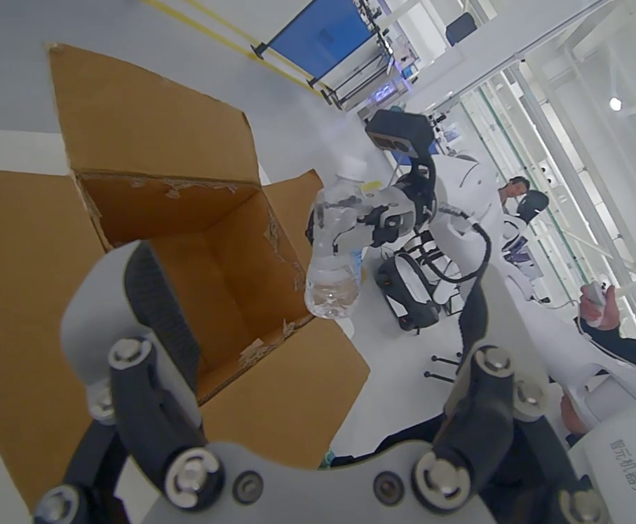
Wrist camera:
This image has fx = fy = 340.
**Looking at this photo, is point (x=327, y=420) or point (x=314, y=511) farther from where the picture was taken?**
Point (x=327, y=420)

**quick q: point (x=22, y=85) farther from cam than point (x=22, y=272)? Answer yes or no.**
Yes

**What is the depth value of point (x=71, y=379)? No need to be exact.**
9in

